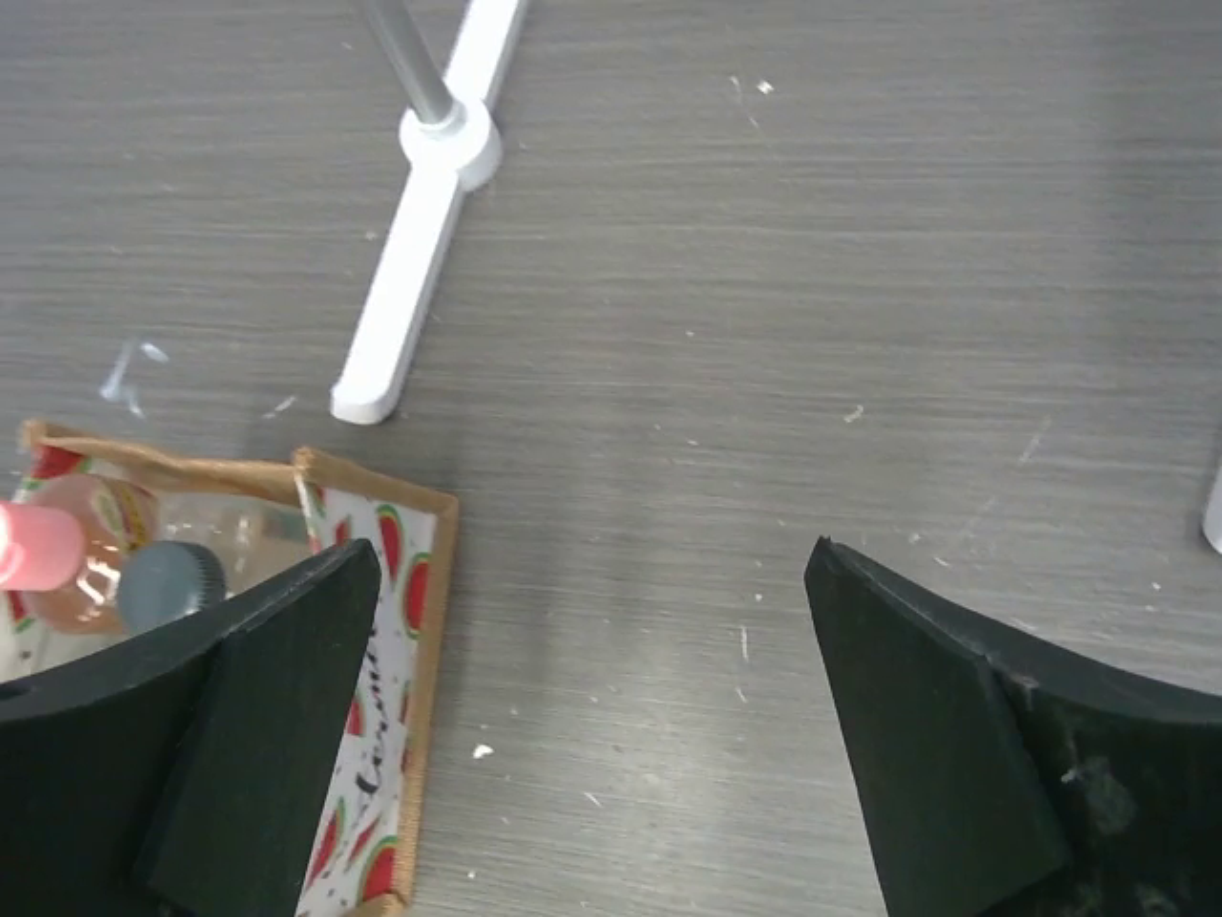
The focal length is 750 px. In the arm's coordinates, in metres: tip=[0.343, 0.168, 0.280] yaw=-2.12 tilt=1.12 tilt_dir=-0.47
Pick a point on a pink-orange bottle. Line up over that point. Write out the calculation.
Pink-orange bottle: at (69, 539)
Going straight down, the gripper lands at: (676, 617)
Gap right in the picture ≈ -0.205 m
Gap up in the picture ≈ 0.021 m
Picture right, in the arm's axes = (cos(yaw), sin(yaw)) = (cos(-2.12), sin(-2.12)) = (-0.522, -0.853)
Picture up, in the arm's axes = (-sin(yaw), cos(yaw)) = (0.853, -0.522)
Move = gap right × picture right + gap up × picture up = -0.205 × (-0.522, -0.853) + 0.021 × (0.853, -0.522) = (0.125, 0.164) m
Target = tip + move = (0.343, 0.168) + (0.125, 0.164) = (0.468, 0.332) m
Length of the move = √(0.125² + 0.164²) = 0.206 m
Lined up before moving (within 0.02 m)? 0.206 ≥ 0.02, so no
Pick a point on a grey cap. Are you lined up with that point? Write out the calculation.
Grey cap: at (172, 581)
Going straight down, the gripper lands at: (676, 617)
Gap right in the picture ≈ -0.162 m
Gap up in the picture ≈ 0.005 m
Picture right, in the arm's axes = (cos(yaw), sin(yaw)) = (cos(-2.12), sin(-2.12)) = (-0.522, -0.853)
Picture up, in the arm's axes = (-sin(yaw), cos(yaw)) = (0.853, -0.522)
Move = gap right × picture right + gap up × picture up = -0.162 × (-0.522, -0.853) + 0.005 × (0.853, -0.522) = (0.089, 0.136) m
Target = tip + move = (0.343, 0.168) + (0.089, 0.136) = (0.432, 0.304) m
Length of the move = √(0.089² + 0.136²) = 0.163 m
Lined up (within 0.02 m)? 0.163 ≥ 0.02, so no
